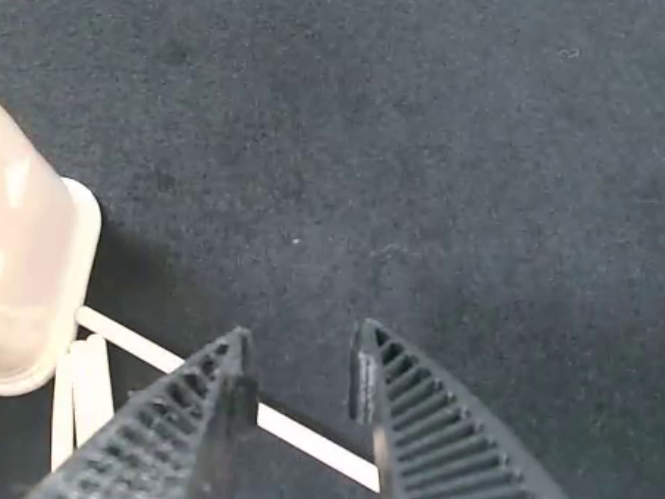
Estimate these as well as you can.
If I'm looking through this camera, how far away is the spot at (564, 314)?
18.9 centimetres
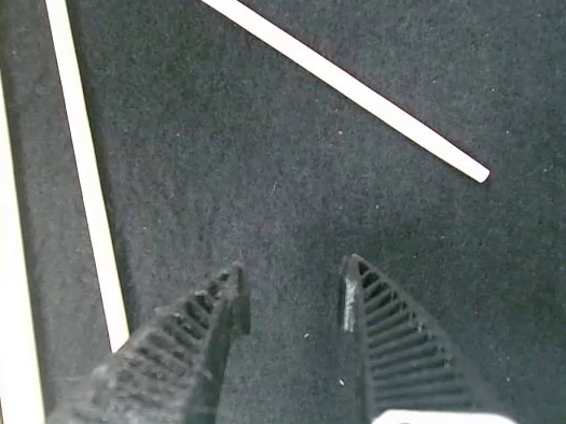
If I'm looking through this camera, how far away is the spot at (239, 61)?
16.1 centimetres
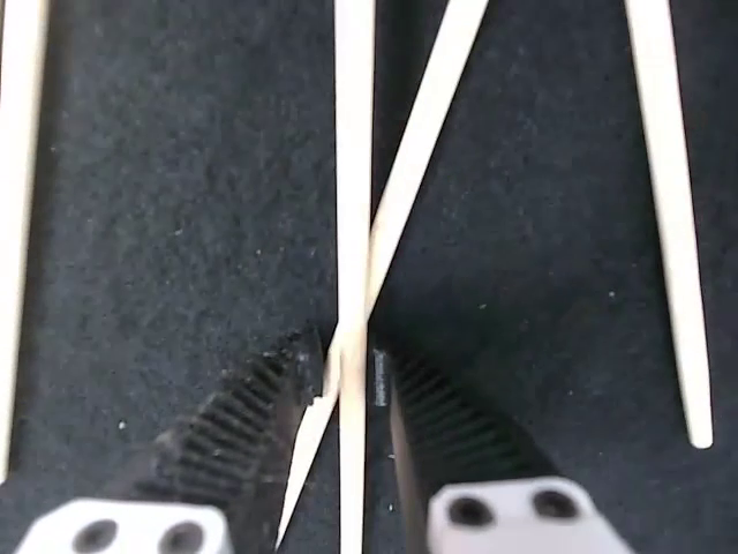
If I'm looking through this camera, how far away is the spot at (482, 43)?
9.4 centimetres
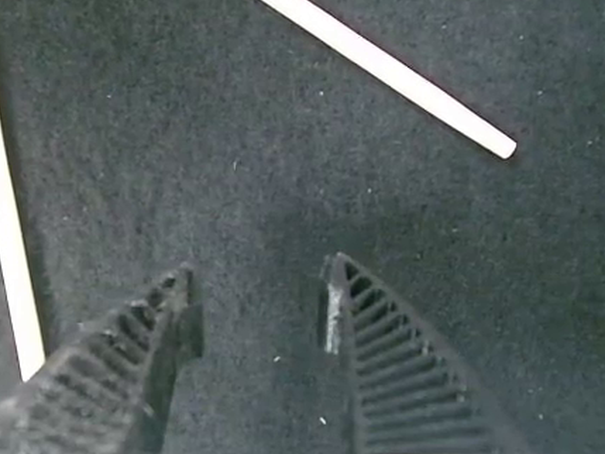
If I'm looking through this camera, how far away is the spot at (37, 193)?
15.5 centimetres
